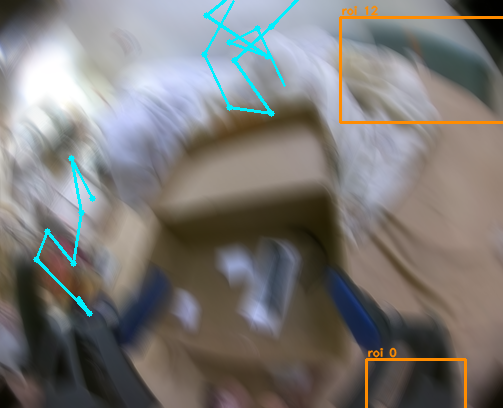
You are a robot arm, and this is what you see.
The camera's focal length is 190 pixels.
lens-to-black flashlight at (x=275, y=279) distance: 238 millimeters
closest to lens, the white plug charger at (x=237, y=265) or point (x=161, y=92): The white plug charger at (x=237, y=265)
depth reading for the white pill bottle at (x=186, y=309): 277 millimeters
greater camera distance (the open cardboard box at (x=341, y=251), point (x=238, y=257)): Point (x=238, y=257)
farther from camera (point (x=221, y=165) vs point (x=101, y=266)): Point (x=101, y=266)
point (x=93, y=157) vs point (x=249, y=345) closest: Point (x=249, y=345)
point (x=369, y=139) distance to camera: 288 millimeters
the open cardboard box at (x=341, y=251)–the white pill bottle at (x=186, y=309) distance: 249 millimeters
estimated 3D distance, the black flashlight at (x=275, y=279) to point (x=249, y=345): 107 millimeters
